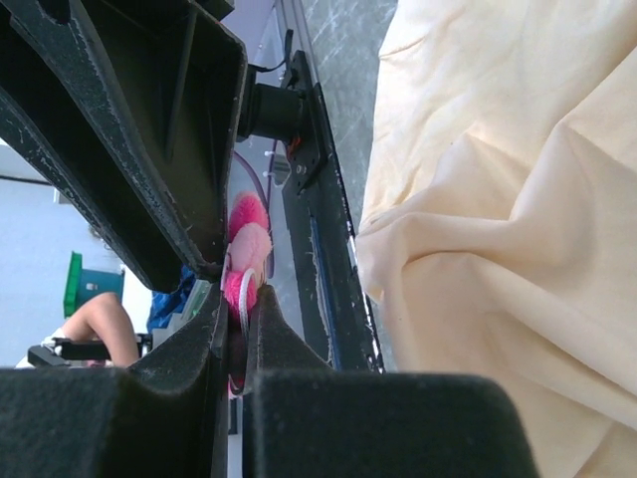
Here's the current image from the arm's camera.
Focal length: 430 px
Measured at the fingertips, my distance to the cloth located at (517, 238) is 12 cm.
